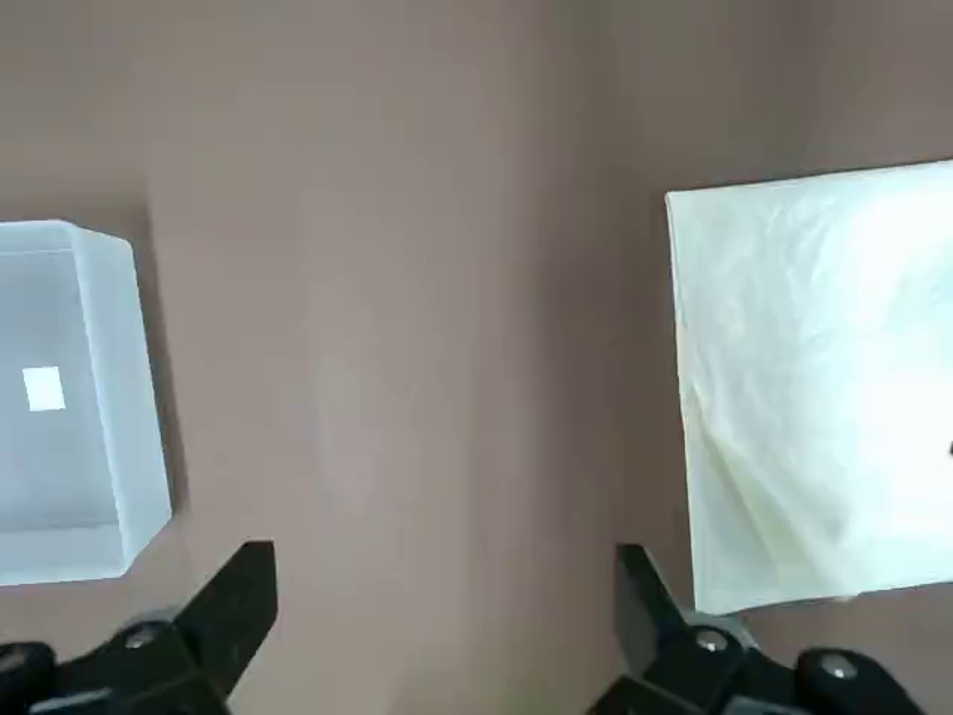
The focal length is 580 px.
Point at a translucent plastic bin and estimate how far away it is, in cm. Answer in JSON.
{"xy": [84, 484], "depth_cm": 61.3}
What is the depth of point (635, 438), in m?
0.628
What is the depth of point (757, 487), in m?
0.636
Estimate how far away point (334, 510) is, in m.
0.629
